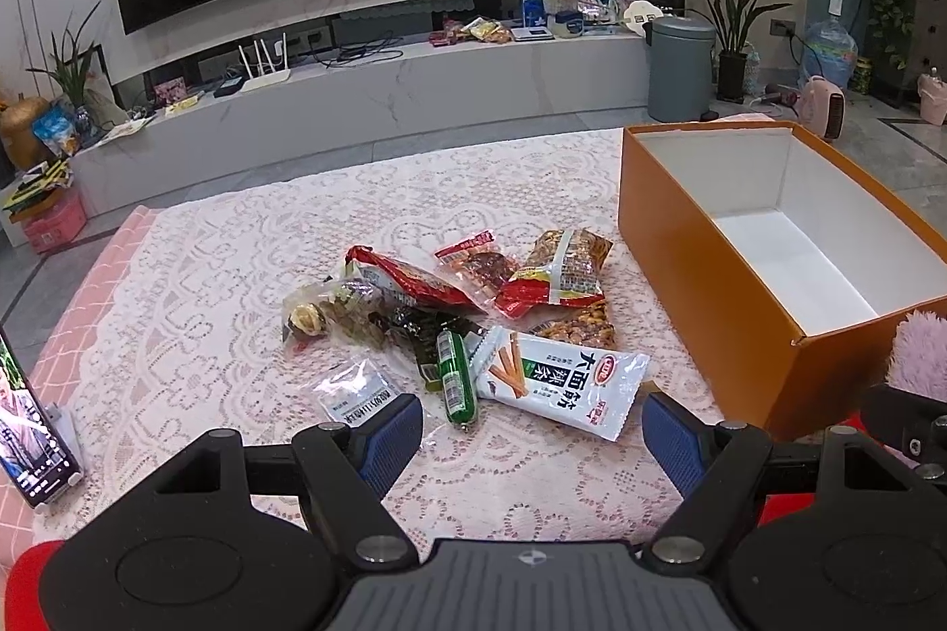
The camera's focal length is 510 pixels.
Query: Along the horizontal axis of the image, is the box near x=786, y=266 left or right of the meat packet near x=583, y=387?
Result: right
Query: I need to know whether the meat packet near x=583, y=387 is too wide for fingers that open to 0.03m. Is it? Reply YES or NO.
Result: YES
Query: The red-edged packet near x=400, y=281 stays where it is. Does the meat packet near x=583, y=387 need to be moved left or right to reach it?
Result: left
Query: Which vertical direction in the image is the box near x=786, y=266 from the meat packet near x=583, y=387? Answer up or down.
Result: up
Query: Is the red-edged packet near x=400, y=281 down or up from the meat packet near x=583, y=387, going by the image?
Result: up
